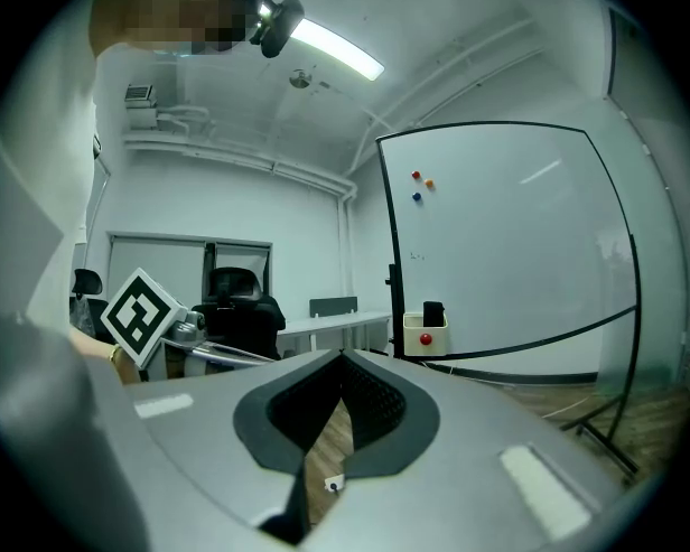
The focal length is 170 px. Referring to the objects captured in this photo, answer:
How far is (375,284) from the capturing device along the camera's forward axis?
2.64m

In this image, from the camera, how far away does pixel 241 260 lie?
2.11 metres

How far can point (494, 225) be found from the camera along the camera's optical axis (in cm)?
44.2

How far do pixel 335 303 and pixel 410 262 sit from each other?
2066mm

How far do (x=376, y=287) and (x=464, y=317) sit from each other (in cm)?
216.2

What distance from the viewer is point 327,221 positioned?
9.020ft

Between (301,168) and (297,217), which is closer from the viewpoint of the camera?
(301,168)

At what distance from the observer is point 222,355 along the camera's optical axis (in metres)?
0.15

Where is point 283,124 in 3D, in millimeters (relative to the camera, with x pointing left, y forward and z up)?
(911, 1916, 2262)

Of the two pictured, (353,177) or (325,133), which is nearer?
(325,133)

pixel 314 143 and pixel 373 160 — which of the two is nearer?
pixel 314 143

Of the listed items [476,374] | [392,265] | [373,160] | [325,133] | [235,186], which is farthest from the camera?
[373,160]

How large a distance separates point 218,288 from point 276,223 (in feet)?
5.68

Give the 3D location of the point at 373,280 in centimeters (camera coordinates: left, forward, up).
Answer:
(-45.6, 267.7, -7.2)

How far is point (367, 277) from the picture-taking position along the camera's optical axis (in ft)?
9.09

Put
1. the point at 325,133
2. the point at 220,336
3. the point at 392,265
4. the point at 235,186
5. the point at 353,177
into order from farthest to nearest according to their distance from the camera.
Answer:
1. the point at 353,177
2. the point at 325,133
3. the point at 235,186
4. the point at 220,336
5. the point at 392,265

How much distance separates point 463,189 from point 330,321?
181.5 centimetres

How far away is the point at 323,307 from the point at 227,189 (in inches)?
83.57

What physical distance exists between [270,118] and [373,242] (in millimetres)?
2482

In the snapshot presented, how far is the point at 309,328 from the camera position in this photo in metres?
1.69

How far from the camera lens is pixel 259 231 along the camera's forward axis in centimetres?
210.7

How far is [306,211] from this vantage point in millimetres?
2531

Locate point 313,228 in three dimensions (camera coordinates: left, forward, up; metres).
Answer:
(0.504, 2.582, 0.744)
